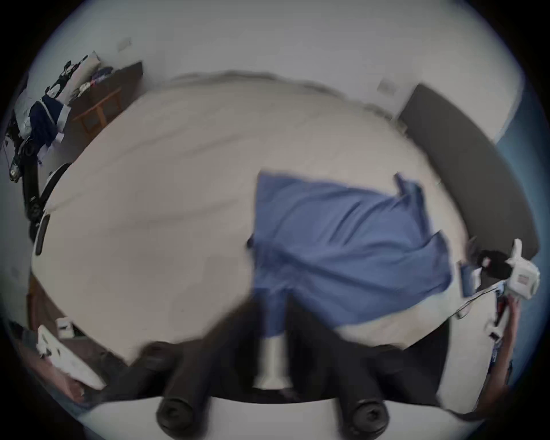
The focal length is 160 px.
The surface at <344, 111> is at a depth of 76.1 cm.
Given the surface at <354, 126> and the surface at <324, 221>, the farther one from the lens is the surface at <354, 126>.
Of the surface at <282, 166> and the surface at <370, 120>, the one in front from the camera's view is the surface at <282, 166>.
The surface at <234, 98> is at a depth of 58.9 cm.
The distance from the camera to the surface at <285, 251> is 28.7 cm.
